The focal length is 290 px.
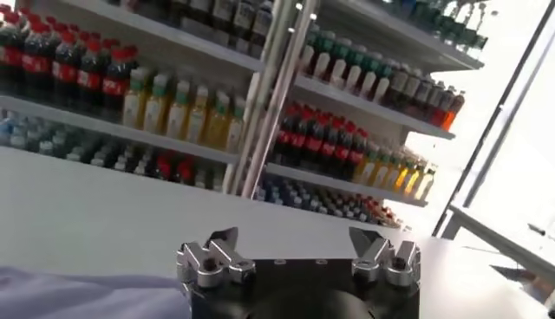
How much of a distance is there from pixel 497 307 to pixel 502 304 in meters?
0.025

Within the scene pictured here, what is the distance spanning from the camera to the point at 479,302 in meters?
0.523

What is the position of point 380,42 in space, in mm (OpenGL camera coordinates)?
(515, 606, -1426)

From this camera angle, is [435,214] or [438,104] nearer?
[438,104]

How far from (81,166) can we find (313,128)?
85.7cm

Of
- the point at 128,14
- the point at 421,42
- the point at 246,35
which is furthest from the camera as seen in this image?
the point at 421,42

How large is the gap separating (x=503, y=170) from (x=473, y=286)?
221.2 cm

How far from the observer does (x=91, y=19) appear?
1137 mm

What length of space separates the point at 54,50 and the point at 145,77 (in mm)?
262

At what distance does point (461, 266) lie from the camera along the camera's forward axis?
65.0cm

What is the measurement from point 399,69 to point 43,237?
129.1 cm

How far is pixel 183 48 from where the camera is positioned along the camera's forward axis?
4.113ft

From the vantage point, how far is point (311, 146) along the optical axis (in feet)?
3.894

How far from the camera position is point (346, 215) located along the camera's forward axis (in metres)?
1.323

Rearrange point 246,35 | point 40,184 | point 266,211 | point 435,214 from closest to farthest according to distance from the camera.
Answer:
1. point 40,184
2. point 266,211
3. point 246,35
4. point 435,214

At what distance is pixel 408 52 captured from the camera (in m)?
1.435

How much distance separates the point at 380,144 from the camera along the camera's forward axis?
4.352 ft

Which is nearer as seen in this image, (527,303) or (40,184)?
(40,184)

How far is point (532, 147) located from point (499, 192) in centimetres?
42.1

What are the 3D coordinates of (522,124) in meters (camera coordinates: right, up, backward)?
(1.859, 0.301, -2.150)

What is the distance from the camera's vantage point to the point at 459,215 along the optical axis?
1235 millimetres

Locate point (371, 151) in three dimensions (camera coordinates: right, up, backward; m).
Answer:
(0.416, 0.057, -1.266)

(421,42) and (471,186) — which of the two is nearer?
(421,42)
